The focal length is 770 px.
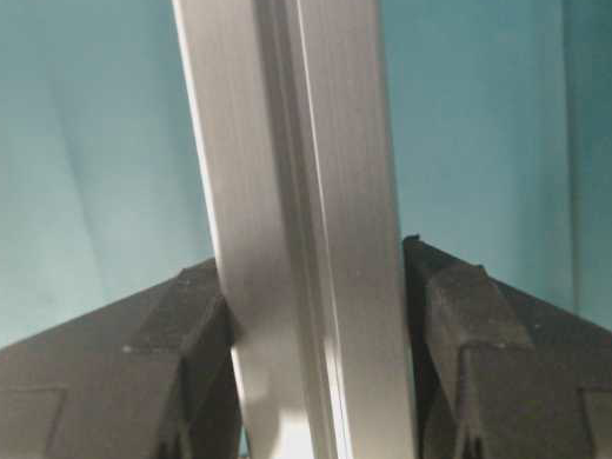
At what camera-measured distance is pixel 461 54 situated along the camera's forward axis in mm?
491

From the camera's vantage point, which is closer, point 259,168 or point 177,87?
point 259,168

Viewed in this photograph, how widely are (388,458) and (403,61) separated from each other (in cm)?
39.7

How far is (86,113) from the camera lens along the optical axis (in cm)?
51.0

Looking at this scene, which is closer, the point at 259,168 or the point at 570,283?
the point at 259,168

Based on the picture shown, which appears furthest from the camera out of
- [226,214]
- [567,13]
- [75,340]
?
[567,13]

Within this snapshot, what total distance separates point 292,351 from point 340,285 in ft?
0.04

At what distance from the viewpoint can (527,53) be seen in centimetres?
48.9

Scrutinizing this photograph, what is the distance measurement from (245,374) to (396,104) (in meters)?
0.40

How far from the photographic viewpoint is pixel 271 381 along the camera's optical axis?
4.91 inches

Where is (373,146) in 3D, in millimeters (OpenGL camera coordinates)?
(10, 12, -112)

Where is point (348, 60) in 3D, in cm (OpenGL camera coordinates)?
(0.6, 2.4, -10.9)

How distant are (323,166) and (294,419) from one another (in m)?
0.04

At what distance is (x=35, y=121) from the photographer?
0.51 meters

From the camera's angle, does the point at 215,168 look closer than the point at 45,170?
Yes

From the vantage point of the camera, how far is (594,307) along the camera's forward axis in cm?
53.7

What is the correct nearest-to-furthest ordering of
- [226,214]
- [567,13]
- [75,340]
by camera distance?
[75,340], [226,214], [567,13]

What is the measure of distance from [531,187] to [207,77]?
43.6 cm

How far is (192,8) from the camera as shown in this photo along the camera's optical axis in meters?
0.11

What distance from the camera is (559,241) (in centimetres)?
52.4

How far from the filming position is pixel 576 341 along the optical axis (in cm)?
9.4

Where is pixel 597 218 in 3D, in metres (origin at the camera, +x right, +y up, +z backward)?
(0.197, 0.008, -0.518)

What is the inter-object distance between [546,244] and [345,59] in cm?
44.6
